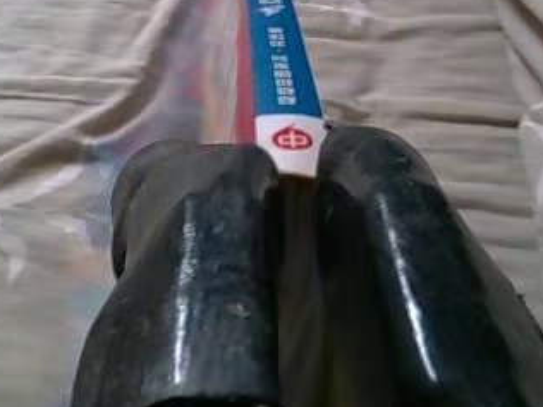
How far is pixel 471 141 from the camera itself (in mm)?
381

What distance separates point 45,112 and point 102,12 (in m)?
0.09

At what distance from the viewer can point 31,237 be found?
14.95 inches

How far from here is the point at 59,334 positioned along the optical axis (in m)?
0.35

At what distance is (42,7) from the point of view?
47.8 centimetres

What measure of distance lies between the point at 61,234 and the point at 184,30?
16.3cm

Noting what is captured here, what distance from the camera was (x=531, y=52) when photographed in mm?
336

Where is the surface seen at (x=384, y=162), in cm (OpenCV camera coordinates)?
(1.3, -0.5, 7.9)

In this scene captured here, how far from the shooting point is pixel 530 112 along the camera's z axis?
0.34 meters

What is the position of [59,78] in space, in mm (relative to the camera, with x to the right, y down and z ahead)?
(-138, -82, 440)

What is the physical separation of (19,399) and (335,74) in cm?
24.8

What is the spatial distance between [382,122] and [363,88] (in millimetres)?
29

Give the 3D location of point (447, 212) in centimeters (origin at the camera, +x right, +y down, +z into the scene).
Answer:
(1.8, 0.1, 7.2)

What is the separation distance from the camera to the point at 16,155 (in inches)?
16.18

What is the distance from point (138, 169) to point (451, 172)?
0.988 feet

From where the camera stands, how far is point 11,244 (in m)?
0.38

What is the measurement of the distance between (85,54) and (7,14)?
7.7cm

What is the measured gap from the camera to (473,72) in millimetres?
406
